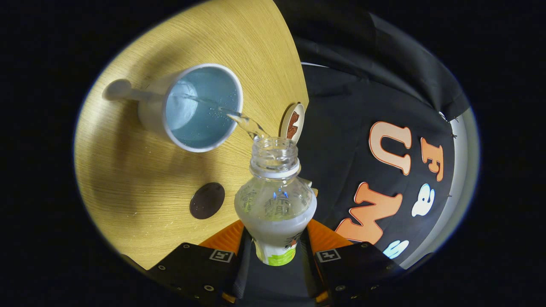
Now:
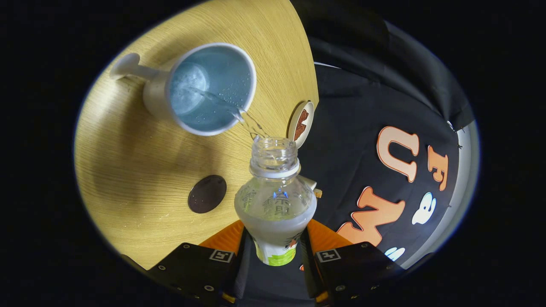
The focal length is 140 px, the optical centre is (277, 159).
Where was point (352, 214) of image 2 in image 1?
[350, 210]
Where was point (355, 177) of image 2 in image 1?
[350, 173]
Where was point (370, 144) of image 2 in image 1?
[362, 140]
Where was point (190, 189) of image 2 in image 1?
[191, 197]
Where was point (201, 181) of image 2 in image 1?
[201, 188]
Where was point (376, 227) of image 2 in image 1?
[375, 221]
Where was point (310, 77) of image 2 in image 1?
[298, 79]
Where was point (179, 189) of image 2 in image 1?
[181, 198]
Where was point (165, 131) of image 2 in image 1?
[163, 145]
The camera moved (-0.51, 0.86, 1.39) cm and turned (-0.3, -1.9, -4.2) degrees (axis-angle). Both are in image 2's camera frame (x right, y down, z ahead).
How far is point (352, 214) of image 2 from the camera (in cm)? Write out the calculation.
Match in image 1: (350, 210)
Lens distortion: too large to triangulate
Estimated depth ≈ 51.5 cm
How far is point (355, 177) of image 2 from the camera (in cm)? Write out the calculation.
Match in image 1: (350, 173)
Lens distortion: too large to triangulate
Estimated depth ≈ 56.1 cm
